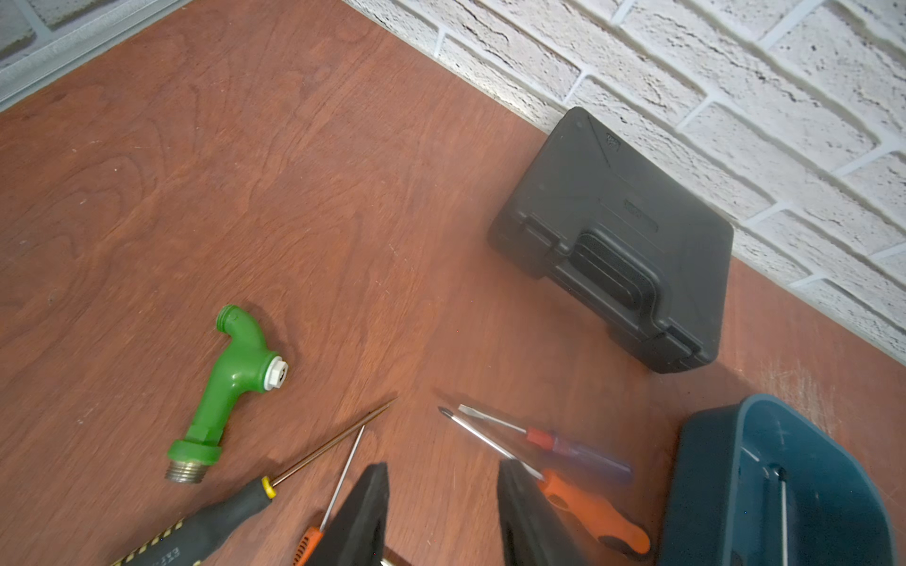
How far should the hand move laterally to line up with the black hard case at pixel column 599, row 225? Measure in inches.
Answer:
Right: 5.7 inches
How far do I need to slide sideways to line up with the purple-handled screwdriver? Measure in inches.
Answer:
Right: 3.4 inches
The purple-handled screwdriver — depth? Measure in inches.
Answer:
Approximately 11.0 inches
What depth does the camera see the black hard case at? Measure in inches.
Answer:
Approximately 11.8 inches
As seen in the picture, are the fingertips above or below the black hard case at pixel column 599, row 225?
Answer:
Below
